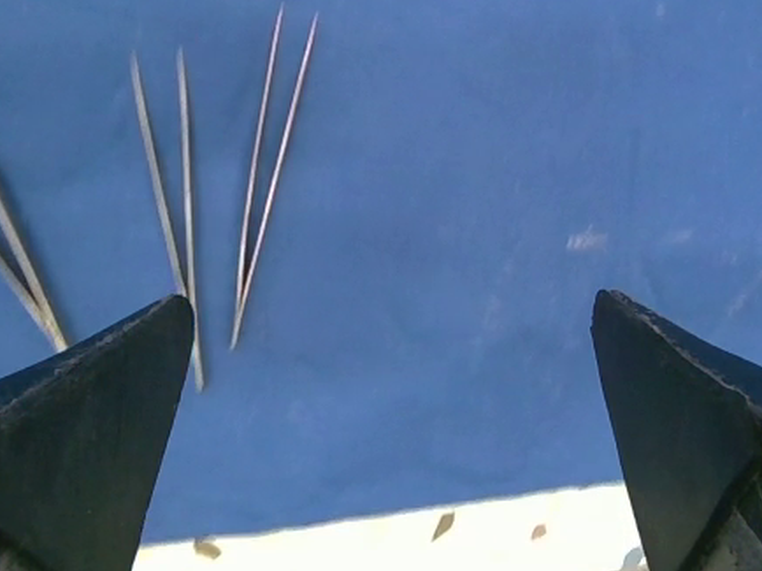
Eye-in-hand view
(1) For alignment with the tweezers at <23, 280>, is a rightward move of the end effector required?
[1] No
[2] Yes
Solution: 1
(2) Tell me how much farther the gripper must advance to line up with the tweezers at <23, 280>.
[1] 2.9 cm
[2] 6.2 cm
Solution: 2
